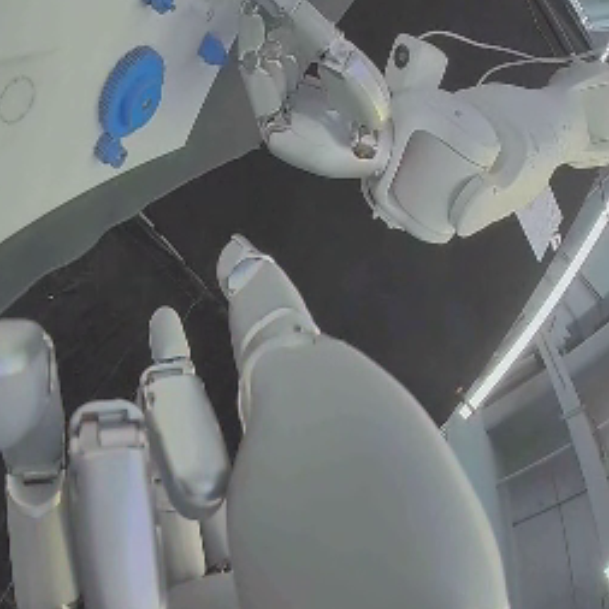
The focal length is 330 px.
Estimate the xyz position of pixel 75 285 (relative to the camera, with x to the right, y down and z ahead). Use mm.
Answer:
(-595, -63, 720)

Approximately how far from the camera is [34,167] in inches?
6.49

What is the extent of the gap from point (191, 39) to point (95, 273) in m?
0.72

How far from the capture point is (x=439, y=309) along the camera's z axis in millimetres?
1116

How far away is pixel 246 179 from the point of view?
41.18 inches

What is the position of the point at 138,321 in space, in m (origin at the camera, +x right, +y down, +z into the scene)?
(-0.474, 0.027, 0.852)

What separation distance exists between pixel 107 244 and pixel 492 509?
2.83 m

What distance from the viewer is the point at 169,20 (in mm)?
207

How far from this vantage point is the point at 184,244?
1.06 m

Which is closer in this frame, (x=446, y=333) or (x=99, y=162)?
(x=99, y=162)

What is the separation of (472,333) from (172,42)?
118.5cm

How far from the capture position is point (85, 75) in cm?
16.4

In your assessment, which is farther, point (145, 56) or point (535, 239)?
point (535, 239)

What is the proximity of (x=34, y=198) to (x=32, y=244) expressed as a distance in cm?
4.4

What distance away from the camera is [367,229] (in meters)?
1.08

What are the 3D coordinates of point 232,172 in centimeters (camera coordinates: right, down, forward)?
(-23.0, -35.8, 104.0)

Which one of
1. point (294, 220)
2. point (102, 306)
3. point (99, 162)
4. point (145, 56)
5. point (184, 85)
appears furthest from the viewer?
point (294, 220)

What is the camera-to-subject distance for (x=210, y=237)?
1.06 meters

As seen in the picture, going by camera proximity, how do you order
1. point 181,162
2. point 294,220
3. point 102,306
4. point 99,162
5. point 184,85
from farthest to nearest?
point 294,220, point 102,306, point 181,162, point 184,85, point 99,162

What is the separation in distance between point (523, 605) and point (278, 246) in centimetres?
289.7

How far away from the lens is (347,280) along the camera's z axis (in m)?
1.10

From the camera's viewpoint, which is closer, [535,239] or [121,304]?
[121,304]

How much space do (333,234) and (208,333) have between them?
1.589ft
